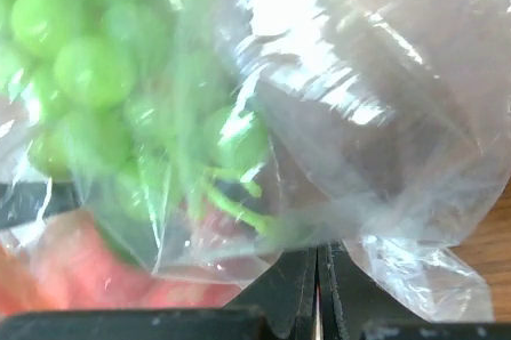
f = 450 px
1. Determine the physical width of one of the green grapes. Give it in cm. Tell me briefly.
Best guess: 2.0 cm.
